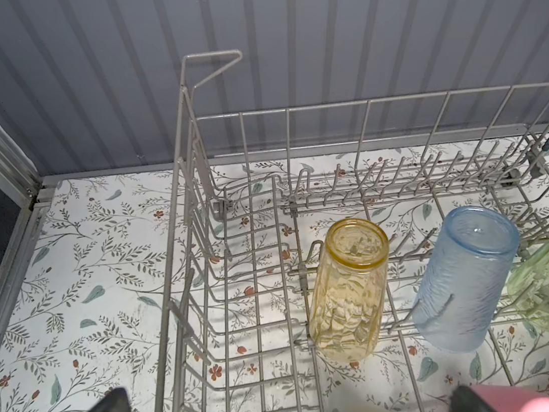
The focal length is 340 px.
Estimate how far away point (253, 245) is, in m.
0.515
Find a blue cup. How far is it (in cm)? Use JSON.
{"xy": [471, 261], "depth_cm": 31.2}
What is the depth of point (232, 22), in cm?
46.2
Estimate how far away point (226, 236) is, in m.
0.528
